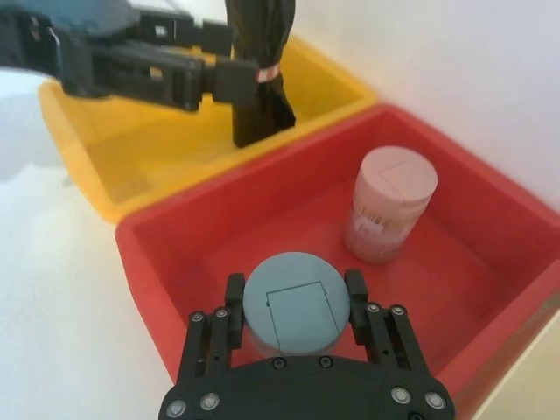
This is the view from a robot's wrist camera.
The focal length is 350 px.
Point to the pale pink jar. It may not be in the frame, in which case answer "None".

<388, 206>

Is the grey-lidded jar less than 7 centimeters away from where the picture was taken? It may not be in the frame, in which case answer "None".

Nope

